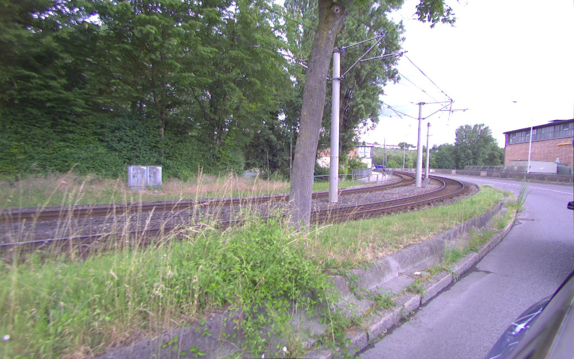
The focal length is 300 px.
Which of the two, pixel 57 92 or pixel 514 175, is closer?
pixel 57 92

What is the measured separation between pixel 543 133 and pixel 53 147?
66.1 meters

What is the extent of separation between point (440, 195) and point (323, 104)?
1580 cm

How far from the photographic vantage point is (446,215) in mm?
7525

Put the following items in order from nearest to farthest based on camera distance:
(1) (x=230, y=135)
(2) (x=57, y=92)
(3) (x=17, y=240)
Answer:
1. (3) (x=17, y=240)
2. (2) (x=57, y=92)
3. (1) (x=230, y=135)

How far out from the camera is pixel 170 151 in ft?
57.7

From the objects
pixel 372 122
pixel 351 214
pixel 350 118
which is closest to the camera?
pixel 351 214

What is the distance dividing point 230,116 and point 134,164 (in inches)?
292

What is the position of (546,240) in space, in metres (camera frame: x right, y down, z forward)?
(5.97, 1.40, 6.75)

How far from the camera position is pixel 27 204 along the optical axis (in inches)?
391

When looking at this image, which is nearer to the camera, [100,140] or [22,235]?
[22,235]

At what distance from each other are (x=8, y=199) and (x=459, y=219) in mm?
13827

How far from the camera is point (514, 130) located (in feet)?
192

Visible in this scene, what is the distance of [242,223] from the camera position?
8373mm

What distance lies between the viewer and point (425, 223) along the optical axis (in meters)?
6.38

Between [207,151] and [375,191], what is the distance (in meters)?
11.2

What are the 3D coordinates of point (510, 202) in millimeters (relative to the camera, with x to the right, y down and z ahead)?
(9517, 1086, 12405)

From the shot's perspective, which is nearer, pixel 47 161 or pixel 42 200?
pixel 42 200

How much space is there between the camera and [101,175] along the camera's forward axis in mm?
14924

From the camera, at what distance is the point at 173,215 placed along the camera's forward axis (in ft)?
27.4

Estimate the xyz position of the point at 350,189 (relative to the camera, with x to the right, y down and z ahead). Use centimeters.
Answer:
(466, 90, 2052)

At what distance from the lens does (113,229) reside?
22.5ft

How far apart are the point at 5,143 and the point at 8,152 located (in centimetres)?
39
